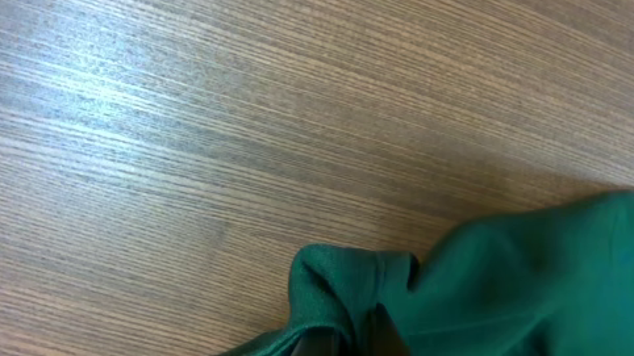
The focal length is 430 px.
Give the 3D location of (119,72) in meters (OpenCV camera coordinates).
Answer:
(-0.102, -0.055, 0.229)

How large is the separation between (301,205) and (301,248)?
0.080ft

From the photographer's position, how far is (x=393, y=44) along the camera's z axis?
241mm

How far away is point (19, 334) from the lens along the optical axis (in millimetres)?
232

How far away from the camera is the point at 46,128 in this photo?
0.228 meters

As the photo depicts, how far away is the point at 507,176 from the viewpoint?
252mm

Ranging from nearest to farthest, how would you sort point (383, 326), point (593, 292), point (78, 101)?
point (383, 326) < point (78, 101) < point (593, 292)

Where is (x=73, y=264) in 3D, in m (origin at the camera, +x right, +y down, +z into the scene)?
(-0.125, 0.045, 0.232)

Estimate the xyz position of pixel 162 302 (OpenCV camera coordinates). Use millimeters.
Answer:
(-82, 67, 237)

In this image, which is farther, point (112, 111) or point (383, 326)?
point (112, 111)

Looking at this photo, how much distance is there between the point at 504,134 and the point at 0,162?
0.897 feet

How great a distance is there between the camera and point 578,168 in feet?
0.842

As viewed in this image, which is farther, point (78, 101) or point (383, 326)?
point (78, 101)

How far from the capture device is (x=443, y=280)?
9.32 inches

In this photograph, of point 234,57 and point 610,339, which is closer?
point 234,57

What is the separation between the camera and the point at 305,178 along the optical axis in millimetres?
241

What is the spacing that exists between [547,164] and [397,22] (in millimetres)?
128

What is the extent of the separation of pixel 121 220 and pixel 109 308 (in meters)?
0.047

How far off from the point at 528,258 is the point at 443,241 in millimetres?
52

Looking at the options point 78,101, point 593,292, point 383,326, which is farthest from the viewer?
point 593,292

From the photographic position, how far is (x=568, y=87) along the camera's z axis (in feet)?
0.829

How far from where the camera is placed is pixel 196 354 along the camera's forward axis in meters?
0.240

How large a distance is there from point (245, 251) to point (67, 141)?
0.107m
